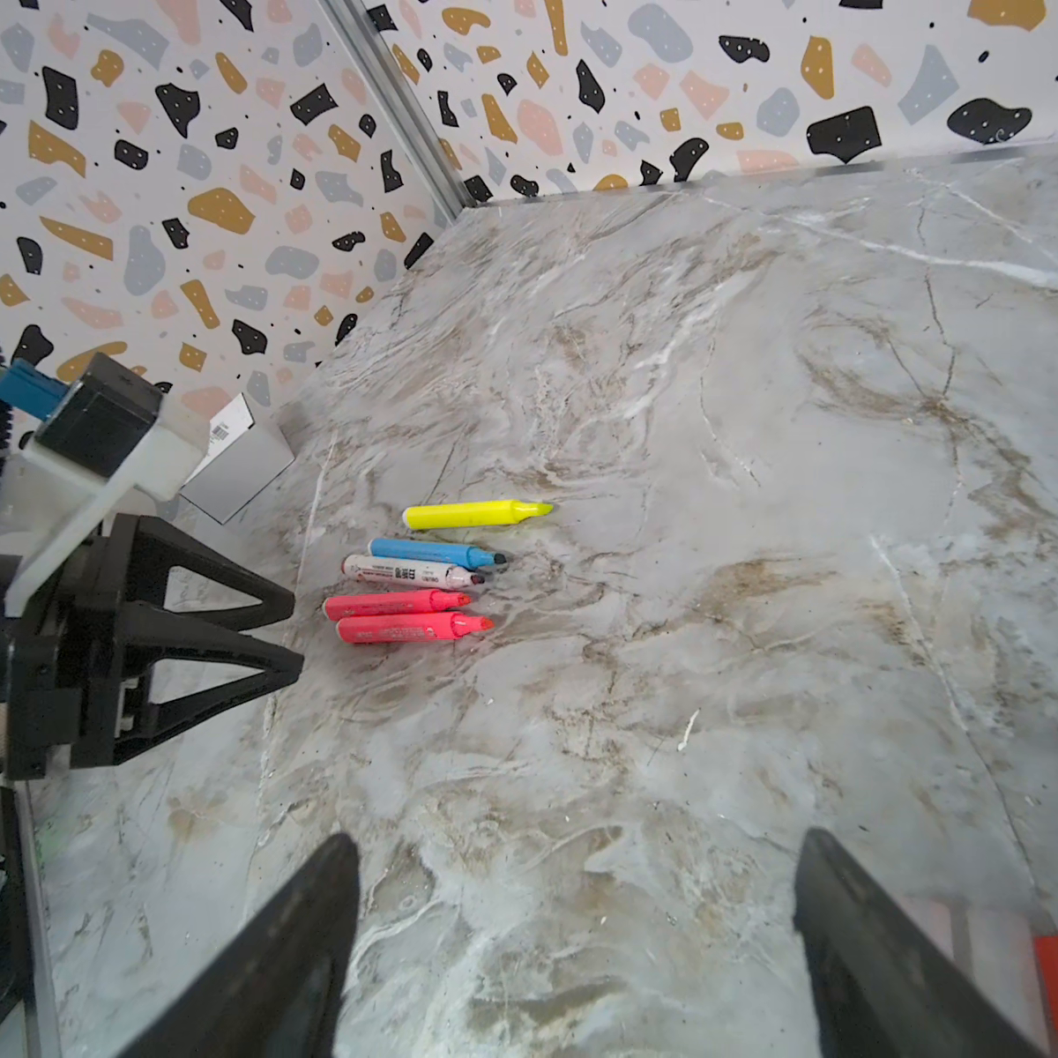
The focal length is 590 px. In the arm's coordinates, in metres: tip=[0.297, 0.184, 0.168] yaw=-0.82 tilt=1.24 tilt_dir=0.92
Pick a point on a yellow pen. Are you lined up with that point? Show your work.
Yellow pen: pixel (499, 512)
Spot straight below the gripper: (778, 994)
Gap right in the picture ≈ -0.122 m
Gap up in the picture ≈ 0.237 m
Picture right, in the arm's axes = (cos(yaw), sin(yaw)) = (cos(-0.82), sin(-0.82)) = (0.682, -0.731)
Picture up, in the arm's axes = (-sin(yaw), cos(yaw)) = (0.731, 0.682)
Move = gap right · picture right + gap up · picture up = -0.122 · (0.682, -0.731) + 0.237 · (0.731, 0.682) = (0.090, 0.251) m
Target = tip + move = (0.297, 0.184) + (0.090, 0.251) = (0.387, 0.435) m
Length of the move = √(0.090² + 0.251²) = 0.267 m
Lined up (within 0.02 m)? 0.267 ≥ 0.02, so no
